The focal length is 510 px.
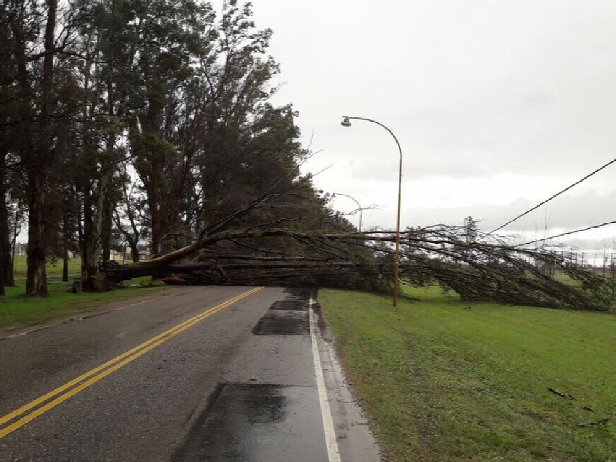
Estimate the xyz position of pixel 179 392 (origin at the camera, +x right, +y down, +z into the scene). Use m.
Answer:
(-1.66, 2.09, 6.65)

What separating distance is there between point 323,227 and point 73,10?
1548 centimetres

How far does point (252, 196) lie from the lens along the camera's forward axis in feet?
118

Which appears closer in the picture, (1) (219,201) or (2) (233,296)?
(2) (233,296)

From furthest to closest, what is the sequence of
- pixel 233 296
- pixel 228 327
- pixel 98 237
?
1. pixel 98 237
2. pixel 233 296
3. pixel 228 327

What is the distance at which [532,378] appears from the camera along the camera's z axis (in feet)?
30.9

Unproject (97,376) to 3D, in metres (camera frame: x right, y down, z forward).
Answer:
(-3.00, 2.08, 7.35)

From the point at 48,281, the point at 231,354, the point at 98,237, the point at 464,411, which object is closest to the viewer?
the point at 464,411

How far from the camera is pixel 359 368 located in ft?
27.9

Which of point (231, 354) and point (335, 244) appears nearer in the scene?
point (231, 354)

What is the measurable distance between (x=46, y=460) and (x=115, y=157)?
20.6m

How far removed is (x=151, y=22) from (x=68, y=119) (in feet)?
36.8

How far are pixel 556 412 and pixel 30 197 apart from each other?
22.1 metres

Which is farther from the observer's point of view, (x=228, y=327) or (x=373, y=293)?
(x=373, y=293)

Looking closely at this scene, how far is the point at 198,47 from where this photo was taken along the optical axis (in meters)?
28.1

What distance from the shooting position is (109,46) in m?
20.6

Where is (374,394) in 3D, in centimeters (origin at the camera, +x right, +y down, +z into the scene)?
(89, 218, 687)

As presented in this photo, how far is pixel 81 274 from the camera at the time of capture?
38.3 metres

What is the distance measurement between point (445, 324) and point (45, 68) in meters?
16.5

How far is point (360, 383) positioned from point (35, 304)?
15.8 metres

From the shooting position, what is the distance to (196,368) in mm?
8094

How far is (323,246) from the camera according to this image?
86.6 ft

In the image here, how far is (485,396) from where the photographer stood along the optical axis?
23.6 ft
